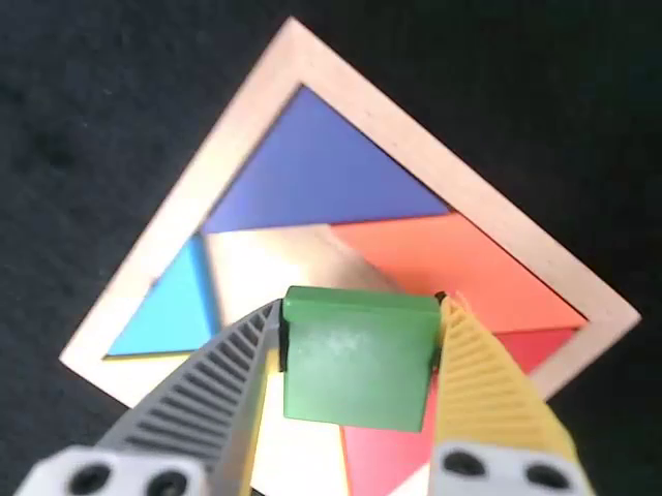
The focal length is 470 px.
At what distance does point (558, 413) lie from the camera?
144 mm

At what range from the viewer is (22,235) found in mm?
135

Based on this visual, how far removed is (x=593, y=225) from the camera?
124mm

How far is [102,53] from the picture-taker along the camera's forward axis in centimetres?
11.6

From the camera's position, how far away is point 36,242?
13.6 cm

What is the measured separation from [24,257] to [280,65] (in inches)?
3.67

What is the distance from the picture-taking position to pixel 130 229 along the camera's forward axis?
13.6cm

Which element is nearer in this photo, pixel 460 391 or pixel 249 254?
pixel 460 391

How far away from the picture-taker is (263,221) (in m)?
0.13

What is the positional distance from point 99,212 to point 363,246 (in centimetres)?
7.4

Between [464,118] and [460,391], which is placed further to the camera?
[464,118]

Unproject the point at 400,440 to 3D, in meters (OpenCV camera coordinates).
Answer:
(0.025, 0.062, 0.147)

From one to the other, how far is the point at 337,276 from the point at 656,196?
8.4cm

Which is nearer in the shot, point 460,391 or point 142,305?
point 460,391

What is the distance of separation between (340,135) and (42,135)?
7.8 centimetres

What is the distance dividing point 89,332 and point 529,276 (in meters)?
0.13

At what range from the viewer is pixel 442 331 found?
0.12 meters

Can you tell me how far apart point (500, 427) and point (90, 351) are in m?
0.12

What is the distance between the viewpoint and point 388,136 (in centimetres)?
11.7

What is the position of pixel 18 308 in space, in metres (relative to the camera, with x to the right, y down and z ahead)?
(-0.092, 0.020, 0.143)

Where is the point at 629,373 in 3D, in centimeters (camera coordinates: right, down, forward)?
(9.1, 3.9, 13.8)
